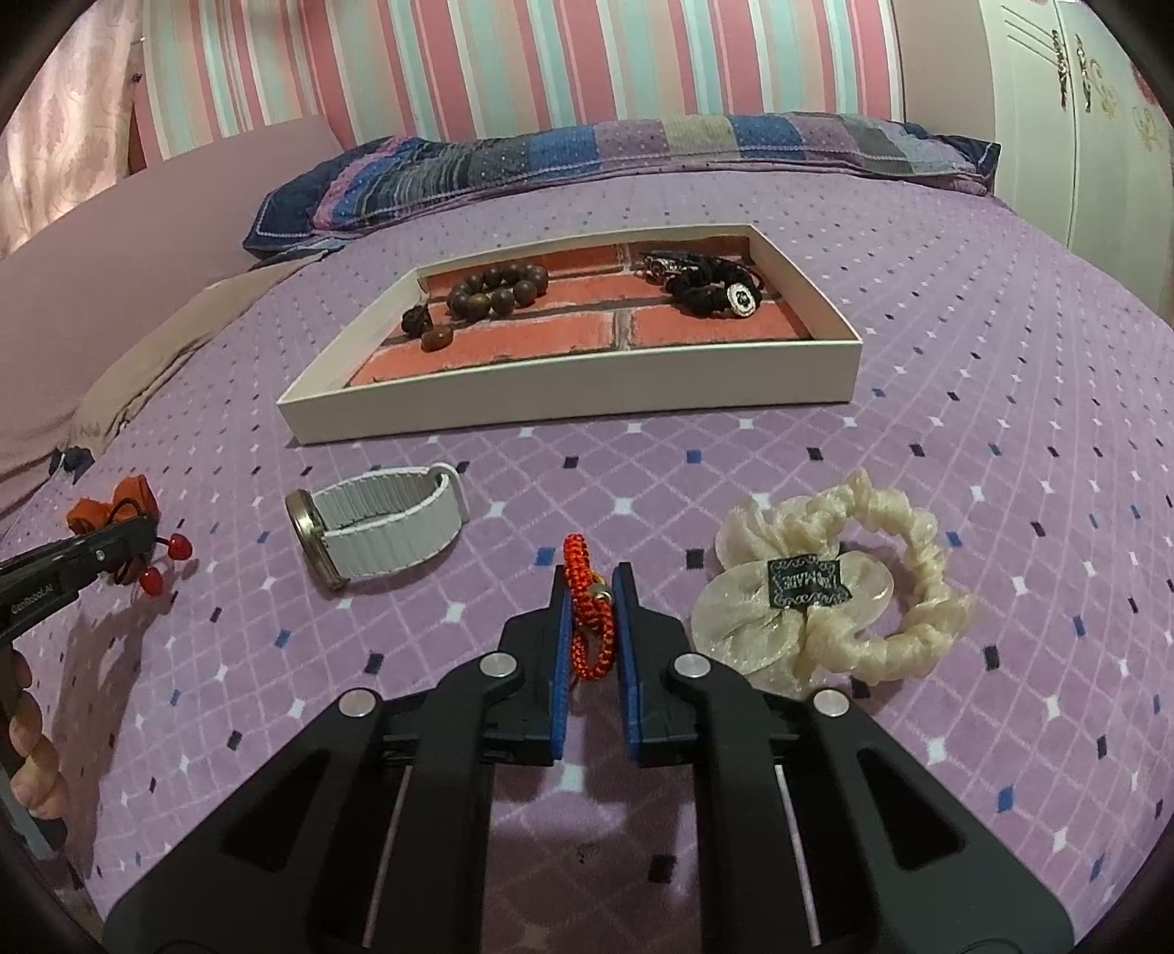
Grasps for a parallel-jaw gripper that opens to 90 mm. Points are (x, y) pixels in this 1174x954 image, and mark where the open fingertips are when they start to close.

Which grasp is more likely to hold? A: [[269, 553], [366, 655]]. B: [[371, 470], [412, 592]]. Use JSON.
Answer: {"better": "B", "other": "slips"}

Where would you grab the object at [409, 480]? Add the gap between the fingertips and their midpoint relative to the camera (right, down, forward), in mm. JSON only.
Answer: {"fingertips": [[387, 613], [398, 457]], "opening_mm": 89, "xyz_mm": [-80, 23, 174]}

